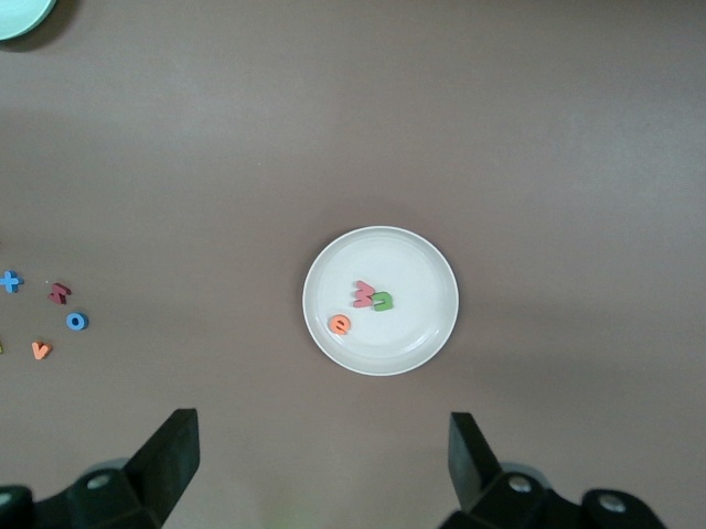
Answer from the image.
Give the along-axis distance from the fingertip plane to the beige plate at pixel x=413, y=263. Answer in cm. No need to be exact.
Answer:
~39 cm
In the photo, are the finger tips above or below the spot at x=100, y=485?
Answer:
above
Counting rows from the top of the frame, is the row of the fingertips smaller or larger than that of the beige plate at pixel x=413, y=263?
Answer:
larger
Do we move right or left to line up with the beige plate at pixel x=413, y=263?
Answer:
right
